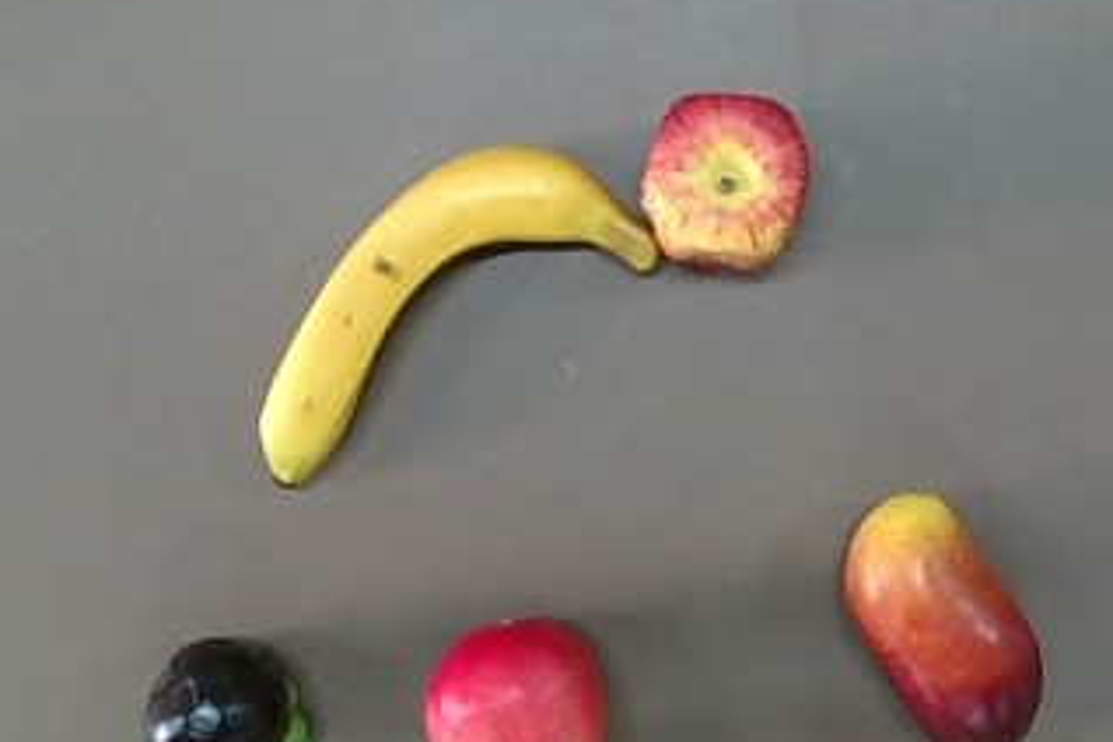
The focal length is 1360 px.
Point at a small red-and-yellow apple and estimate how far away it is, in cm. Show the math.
Pixel: (722, 183)
Opposite edges: (703, 269), (746, 95)
Size in the image = sqrt((746 - 703)^2 + (269 - 95)^2) = 179 px
Physical size: about 6.6 cm
Distance from the camera = focal length * physical size / size in the image = 1360 * 6.6 / 179 = 50.1 cm
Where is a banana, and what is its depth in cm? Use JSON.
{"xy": [498, 194], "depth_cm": 53.7}
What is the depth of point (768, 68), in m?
0.560
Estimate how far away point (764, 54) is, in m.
0.559
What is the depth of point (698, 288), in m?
0.579
